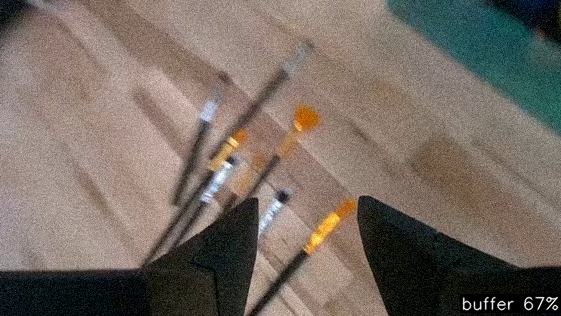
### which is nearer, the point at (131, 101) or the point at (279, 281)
The point at (279, 281).

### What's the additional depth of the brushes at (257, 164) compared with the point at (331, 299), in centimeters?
3.2 centimeters.

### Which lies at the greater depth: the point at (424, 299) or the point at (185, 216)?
The point at (185, 216).

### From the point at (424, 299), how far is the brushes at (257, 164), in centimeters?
19.4 centimeters.

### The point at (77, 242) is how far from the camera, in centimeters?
28.6 centimeters.

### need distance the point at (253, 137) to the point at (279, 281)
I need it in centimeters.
12.2 centimeters.

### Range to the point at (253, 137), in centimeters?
25.3 centimeters.

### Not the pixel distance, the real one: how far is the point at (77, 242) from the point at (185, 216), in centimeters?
12.8 centimeters.

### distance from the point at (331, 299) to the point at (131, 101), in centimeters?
27.1 centimeters.

